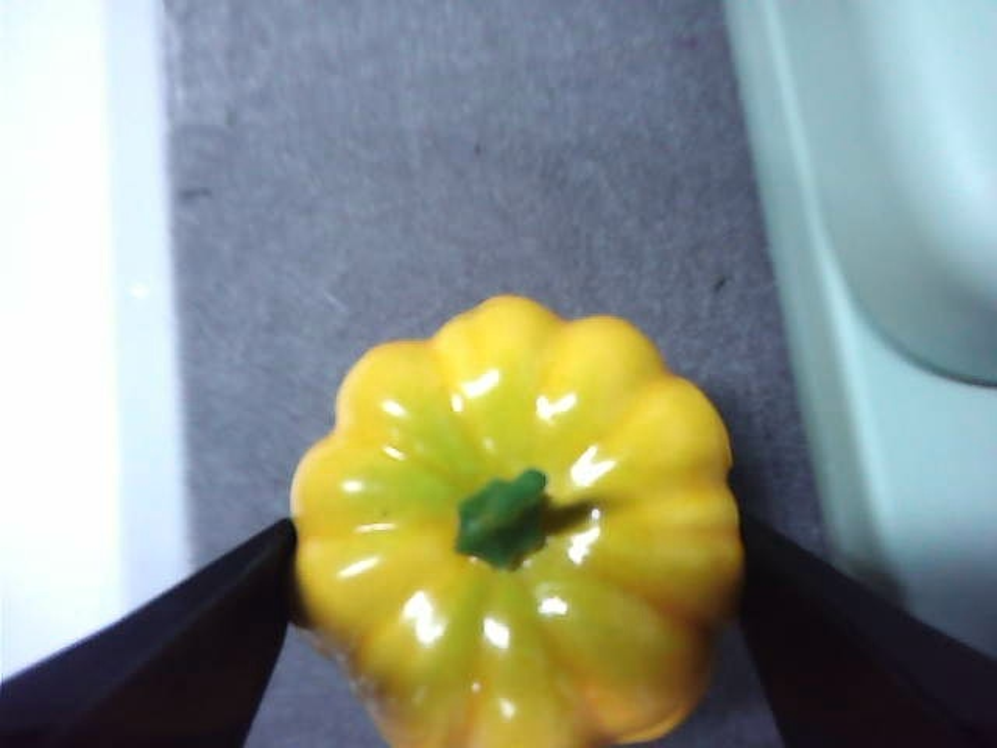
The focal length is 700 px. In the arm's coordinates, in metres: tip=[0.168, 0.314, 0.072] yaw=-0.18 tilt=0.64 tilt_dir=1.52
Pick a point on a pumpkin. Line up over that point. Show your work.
Pumpkin: pixel (625, 452)
Where the gripper would land: (516, 540)
Error right in the picture ~ 0.018 m
Error up in the picture ~ 0.013 m
Picture right, in the arm's axes = (cos(yaw), sin(yaw)) = (cos(-0.18), sin(-0.18)) = (0.984, -0.179)
Picture up, in the arm's axes = (-sin(yaw), cos(yaw)) = (0.179, 0.984)
Move = error right * picture right + error up * picture up = 0.018 * (0.984, -0.179) + 0.013 * (0.179, 0.984) = (0.020, 0.010) m
Target = tip + move = (0.168, 0.314) + (0.020, 0.010) = (0.188, 0.324) m
Distance to move = sqrt(0.020**2 + 0.010**2) = 0.022 m
Lined up to begin with (within 0.02 m)? 0.022 >= 0.02, so no
